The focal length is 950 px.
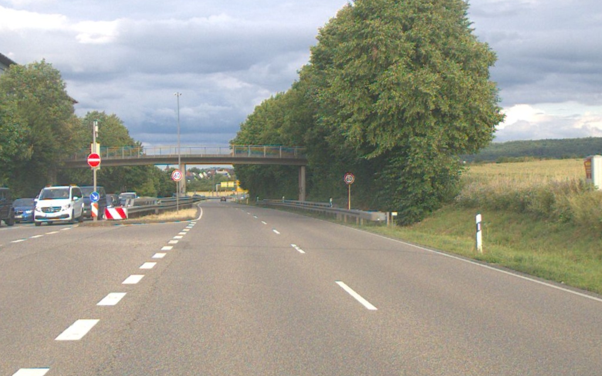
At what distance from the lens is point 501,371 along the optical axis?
27.5ft

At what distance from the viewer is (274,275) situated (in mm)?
17673

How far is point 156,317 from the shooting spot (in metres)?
11.7

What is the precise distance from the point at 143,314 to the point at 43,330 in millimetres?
1722

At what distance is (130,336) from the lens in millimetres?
9980

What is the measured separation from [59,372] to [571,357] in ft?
15.6

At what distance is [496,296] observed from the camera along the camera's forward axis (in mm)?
14672

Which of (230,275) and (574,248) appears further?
(574,248)

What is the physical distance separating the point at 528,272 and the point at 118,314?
33.3 feet

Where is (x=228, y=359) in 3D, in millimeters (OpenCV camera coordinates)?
(-666, 1506, 8697)

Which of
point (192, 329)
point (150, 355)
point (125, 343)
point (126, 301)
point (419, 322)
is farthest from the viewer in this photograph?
point (126, 301)

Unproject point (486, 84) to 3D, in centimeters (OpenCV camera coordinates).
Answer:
(948, -506, 4909)

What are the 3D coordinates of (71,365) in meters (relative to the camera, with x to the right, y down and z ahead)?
(-2.02, 1.49, 8.23)

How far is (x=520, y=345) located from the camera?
9.84 metres

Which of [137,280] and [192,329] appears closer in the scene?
[192,329]

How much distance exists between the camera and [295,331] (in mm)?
10567

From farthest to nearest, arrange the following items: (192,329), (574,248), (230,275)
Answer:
(574,248) → (230,275) → (192,329)

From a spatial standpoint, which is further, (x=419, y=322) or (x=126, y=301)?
(x=126, y=301)

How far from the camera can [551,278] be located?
17.9 meters

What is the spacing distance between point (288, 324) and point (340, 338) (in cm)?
122

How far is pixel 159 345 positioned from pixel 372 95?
41355 mm

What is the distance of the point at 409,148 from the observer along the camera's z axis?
4760 cm

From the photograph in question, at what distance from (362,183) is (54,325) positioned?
57.1 metres
